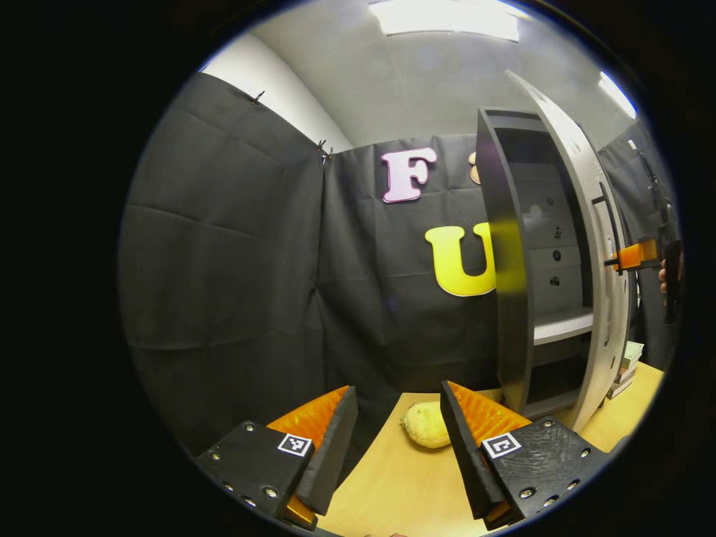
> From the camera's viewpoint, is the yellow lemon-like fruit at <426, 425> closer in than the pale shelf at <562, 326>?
No
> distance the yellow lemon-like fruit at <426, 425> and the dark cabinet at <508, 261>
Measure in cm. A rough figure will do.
52 cm
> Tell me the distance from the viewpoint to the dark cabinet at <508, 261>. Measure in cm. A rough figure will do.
50 cm
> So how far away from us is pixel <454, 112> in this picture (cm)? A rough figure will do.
198 cm
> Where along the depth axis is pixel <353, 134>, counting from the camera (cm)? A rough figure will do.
270 cm
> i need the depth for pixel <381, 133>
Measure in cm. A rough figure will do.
261 cm
